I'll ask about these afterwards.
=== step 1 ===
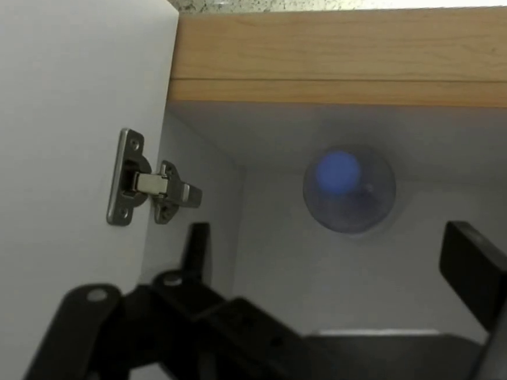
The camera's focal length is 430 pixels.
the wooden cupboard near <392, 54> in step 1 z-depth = 0.284 m
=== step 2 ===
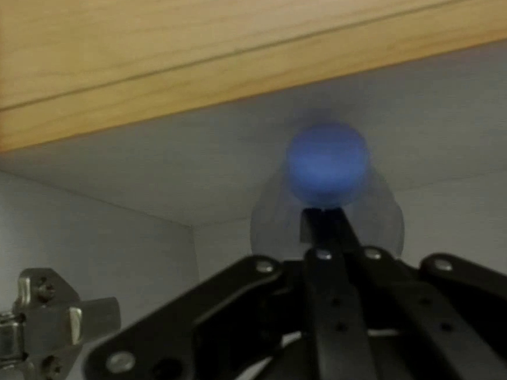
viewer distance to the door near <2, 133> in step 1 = 0.190 m
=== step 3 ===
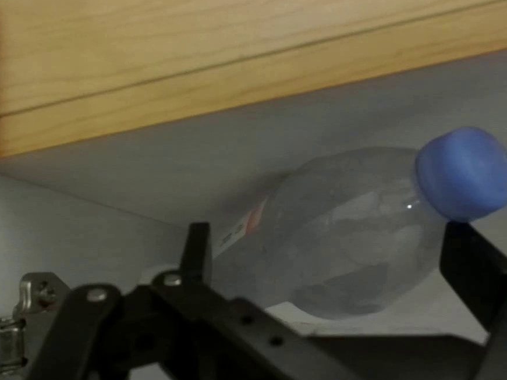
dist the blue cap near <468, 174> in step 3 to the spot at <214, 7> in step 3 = 0.104 m
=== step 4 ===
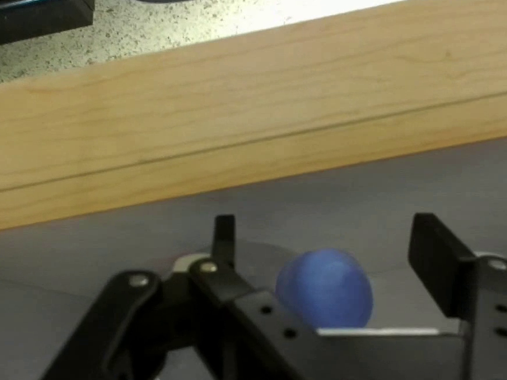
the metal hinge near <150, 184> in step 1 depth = 0.291 m
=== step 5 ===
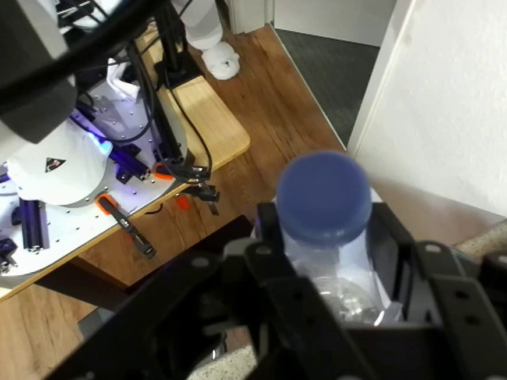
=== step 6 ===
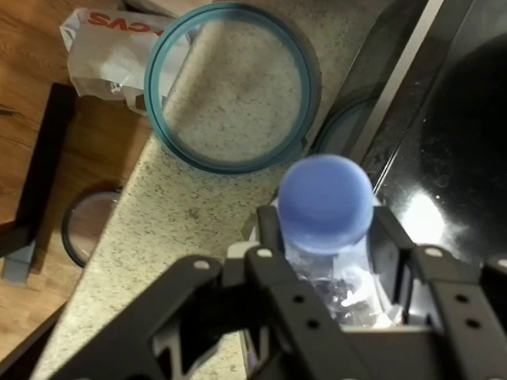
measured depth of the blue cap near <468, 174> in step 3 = 0.140 m
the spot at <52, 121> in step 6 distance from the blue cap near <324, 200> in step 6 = 1.513 m
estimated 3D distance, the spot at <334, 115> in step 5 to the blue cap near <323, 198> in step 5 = 1.754 m
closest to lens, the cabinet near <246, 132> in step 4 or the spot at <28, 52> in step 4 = The cabinet near <246, 132> in step 4
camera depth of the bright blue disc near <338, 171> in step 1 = 0.298 m
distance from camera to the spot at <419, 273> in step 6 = 0.121 m
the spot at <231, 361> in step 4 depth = 0.102 m
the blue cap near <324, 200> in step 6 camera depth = 0.150 m
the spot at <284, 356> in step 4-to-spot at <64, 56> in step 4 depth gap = 0.474 m
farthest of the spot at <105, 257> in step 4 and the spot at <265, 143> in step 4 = The spot at <105, 257> in step 4
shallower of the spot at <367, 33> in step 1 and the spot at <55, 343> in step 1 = The spot at <55, 343> in step 1
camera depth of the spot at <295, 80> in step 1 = 0.297 m
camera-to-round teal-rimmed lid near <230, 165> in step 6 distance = 0.662 m
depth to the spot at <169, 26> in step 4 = 0.550 m
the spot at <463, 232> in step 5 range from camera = 0.874 m
